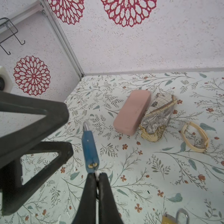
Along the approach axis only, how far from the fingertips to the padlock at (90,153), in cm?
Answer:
about 1.0 cm
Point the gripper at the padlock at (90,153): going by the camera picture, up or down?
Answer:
up
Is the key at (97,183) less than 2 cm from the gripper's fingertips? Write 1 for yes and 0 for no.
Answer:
1
